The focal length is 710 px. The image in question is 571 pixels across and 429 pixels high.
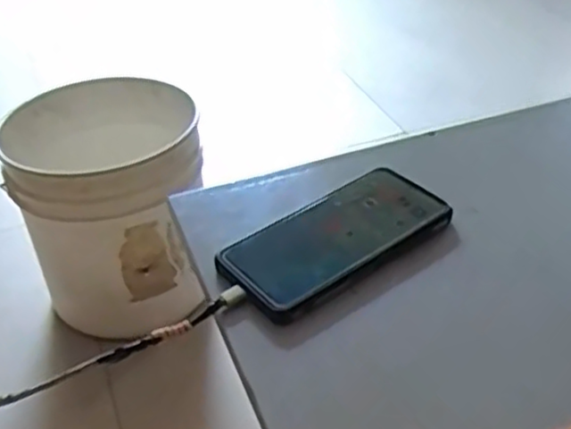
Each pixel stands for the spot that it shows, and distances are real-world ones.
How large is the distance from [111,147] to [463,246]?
0.91 metres

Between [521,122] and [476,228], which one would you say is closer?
[476,228]

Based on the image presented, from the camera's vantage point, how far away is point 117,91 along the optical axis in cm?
124.6

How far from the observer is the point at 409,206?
535 mm

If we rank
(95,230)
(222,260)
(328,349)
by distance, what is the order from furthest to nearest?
(95,230) > (222,260) > (328,349)

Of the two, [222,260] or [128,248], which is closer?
[222,260]

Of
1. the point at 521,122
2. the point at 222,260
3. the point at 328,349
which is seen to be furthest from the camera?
the point at 521,122

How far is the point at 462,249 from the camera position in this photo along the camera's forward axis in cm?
51.7

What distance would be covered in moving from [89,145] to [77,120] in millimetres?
59

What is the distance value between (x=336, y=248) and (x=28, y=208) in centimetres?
72.3

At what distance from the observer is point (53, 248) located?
1116mm

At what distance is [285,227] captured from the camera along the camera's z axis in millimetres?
525

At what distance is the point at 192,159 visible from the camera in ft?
3.64

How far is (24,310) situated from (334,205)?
94.0cm

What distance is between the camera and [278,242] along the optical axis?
51.0 centimetres

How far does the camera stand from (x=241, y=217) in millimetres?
544

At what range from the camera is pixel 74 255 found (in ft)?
3.67

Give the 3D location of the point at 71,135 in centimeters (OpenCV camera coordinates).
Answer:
(-36.9, -13.6, 123.6)

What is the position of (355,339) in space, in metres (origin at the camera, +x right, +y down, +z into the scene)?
(0.045, 0.080, 0.454)

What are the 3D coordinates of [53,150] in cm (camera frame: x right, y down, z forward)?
(-39.6, -10.9, 122.8)

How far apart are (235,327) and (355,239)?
4.25 inches

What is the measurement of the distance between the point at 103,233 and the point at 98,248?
0.107ft
